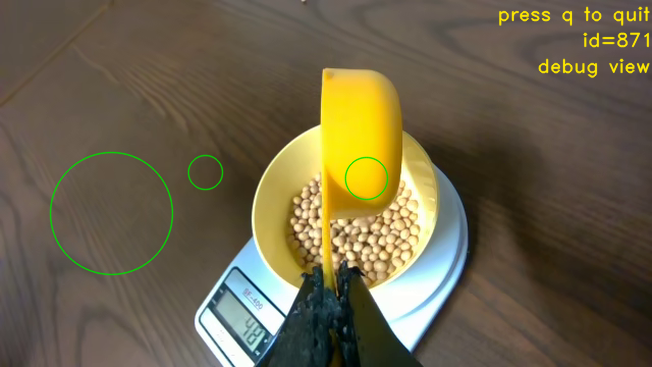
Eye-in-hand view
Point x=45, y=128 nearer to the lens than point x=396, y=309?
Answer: no
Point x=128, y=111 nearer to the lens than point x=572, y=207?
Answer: no
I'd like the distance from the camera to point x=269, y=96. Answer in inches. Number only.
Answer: 15.6
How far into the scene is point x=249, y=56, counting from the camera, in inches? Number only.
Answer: 17.7
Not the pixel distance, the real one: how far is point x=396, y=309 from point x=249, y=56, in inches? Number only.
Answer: 14.8
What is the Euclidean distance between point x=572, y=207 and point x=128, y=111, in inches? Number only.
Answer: 21.4
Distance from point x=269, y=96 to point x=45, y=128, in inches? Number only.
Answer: 17.0
